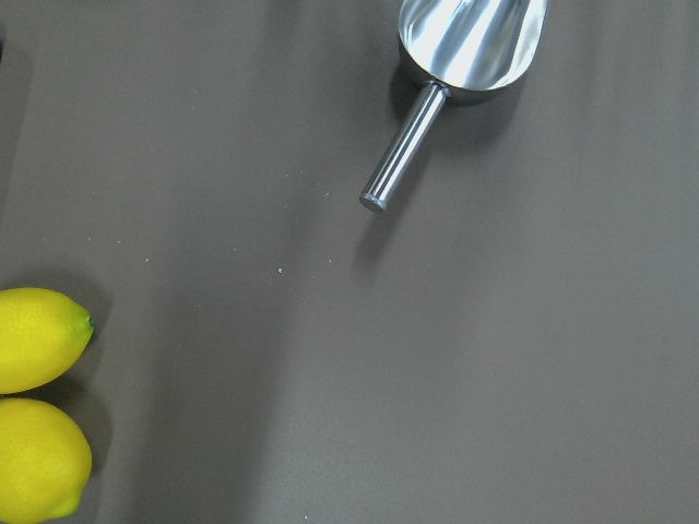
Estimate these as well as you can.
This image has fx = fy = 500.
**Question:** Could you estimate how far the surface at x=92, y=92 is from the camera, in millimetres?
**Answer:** 382 mm

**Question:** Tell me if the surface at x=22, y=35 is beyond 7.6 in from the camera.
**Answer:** Yes

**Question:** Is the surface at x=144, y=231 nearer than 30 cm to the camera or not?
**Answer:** No

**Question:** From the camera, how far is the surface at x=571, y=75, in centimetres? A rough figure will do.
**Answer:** 39 cm

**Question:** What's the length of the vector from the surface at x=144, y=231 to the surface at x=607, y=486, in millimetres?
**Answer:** 388 mm

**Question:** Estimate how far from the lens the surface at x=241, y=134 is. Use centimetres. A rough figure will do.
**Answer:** 38 cm

